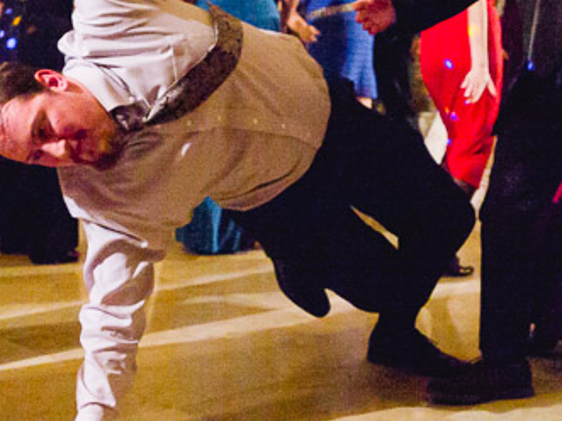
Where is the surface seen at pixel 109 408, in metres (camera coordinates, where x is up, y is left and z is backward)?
(-0.38, 0.33, -1.83)

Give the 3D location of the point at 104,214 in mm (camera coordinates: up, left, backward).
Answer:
(-8, 331, -1740)

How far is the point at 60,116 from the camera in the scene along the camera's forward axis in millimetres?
1610

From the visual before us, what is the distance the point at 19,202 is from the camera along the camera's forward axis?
142 inches

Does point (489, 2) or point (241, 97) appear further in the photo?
point (489, 2)

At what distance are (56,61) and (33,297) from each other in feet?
2.83

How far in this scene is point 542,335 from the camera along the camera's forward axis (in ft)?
8.41

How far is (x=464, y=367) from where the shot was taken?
92.0 inches

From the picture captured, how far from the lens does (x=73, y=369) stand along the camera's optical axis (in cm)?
240

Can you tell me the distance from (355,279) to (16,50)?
1.75 m

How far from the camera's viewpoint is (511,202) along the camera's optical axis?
2204 millimetres

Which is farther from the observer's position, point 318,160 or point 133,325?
point 318,160

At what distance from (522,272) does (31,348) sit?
51.0 inches

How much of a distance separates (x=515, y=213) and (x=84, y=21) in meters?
1.08

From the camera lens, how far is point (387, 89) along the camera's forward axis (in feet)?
8.05

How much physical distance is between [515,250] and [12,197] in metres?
2.14

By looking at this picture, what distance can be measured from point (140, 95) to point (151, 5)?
18 centimetres

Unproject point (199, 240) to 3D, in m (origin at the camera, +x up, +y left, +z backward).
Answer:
(-0.12, 0.32, -3.72)

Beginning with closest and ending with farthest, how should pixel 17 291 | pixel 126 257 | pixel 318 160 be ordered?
pixel 126 257, pixel 318 160, pixel 17 291

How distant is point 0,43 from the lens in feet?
11.3

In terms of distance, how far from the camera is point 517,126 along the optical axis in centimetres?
220

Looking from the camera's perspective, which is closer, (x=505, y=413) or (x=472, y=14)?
(x=505, y=413)

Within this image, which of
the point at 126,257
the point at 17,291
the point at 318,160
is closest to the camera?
the point at 126,257
